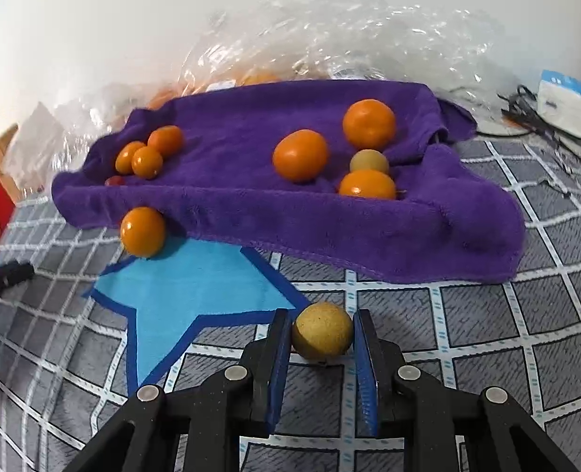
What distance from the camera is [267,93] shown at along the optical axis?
30.9 centimetres

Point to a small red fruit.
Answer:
[115, 180]

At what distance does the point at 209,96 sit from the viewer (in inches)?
13.19

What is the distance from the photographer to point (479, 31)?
24.0 centimetres

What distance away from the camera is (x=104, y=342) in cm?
14.4

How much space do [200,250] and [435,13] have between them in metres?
0.375

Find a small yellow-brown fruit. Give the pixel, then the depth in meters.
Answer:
(322, 330), 0.104 meters

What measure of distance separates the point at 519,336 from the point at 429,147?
0.414ft

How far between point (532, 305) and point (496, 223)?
0.048 m

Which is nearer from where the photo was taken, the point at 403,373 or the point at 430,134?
the point at 403,373

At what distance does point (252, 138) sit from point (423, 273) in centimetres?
21.0

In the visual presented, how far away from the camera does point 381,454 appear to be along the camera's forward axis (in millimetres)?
84

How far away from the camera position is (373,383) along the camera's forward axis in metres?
0.071

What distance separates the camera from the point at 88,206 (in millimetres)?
217

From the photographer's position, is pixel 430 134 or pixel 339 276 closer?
pixel 339 276

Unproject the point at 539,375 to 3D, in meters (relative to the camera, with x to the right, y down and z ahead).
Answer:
(0.109, 0.063, 0.083)

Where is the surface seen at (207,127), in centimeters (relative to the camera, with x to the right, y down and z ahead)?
(-10.2, -13.0, 32.4)

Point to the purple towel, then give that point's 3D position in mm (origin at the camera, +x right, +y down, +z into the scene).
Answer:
[269, 206], at (-11, -15, 151)

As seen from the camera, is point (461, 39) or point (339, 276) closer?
point (339, 276)

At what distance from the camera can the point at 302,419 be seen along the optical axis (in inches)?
4.00
